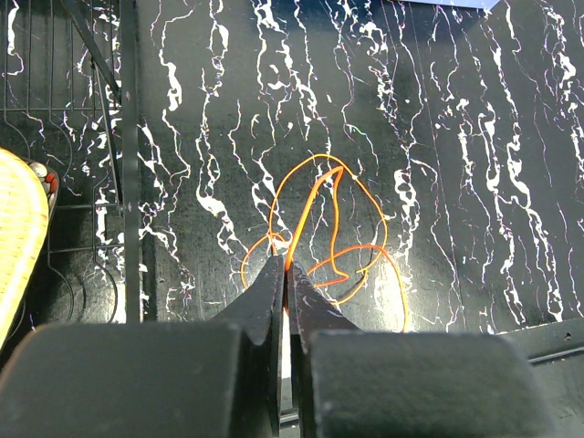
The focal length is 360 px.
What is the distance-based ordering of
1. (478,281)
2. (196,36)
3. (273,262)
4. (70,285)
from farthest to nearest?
(478,281) → (196,36) → (70,285) → (273,262)

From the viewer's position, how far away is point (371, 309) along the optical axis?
37.6 cm

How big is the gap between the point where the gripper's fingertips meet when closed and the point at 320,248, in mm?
225

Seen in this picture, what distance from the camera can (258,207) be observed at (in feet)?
1.189

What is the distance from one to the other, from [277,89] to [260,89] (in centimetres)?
1.9

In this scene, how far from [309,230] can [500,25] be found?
414 millimetres

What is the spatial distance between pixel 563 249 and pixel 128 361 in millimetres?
560

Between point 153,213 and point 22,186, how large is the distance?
103mm

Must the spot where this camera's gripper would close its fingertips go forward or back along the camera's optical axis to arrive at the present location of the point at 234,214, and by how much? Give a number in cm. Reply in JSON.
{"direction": "forward", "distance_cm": 20.6}

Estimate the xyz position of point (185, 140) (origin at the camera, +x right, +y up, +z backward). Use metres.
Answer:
(-0.108, 0.081, -0.355)

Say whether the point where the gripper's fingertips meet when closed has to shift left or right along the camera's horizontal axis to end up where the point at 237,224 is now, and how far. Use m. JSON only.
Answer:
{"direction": "left", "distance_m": 0.053}

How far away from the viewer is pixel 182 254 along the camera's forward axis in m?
0.336

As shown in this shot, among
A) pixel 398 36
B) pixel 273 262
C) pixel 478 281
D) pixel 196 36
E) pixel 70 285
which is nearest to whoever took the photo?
pixel 273 262

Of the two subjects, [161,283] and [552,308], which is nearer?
[161,283]

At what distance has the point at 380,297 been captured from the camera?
38.1 cm

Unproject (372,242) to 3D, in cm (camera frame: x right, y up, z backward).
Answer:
(8.7, -2.2, -38.9)

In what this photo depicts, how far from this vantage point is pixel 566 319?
43.9cm

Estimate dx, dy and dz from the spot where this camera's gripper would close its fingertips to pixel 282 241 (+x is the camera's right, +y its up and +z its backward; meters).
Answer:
(-0.009, 0.000, -0.214)

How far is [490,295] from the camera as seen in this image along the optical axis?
0.416m

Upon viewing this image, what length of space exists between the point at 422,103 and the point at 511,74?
159mm

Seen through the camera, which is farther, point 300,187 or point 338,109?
point 338,109

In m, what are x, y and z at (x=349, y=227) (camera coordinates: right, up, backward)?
(0.061, -0.006, -0.385)

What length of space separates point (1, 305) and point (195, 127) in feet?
0.717

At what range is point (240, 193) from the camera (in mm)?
360

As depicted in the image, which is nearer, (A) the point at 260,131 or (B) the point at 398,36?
(A) the point at 260,131

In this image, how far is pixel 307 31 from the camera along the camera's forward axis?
16.20 inches

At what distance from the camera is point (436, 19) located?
18.31 inches
